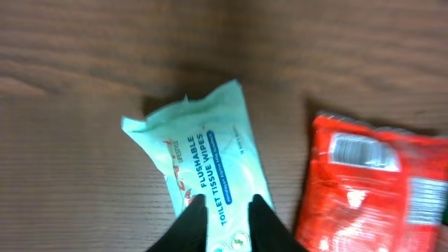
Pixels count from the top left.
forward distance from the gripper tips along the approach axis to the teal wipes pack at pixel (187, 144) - 5.1 cm
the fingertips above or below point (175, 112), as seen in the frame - Below
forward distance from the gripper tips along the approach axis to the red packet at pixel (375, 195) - 4.2 cm
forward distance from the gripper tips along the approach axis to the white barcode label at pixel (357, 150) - 6.0 cm
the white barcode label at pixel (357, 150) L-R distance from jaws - Right by 9.0 cm
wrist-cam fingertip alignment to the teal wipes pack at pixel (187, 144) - Left by 2.3 cm and up by 0.0 cm
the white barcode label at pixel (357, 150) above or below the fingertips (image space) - Above
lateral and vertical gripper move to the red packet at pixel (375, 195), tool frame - Right by 9.9 cm and down by 3.4 cm
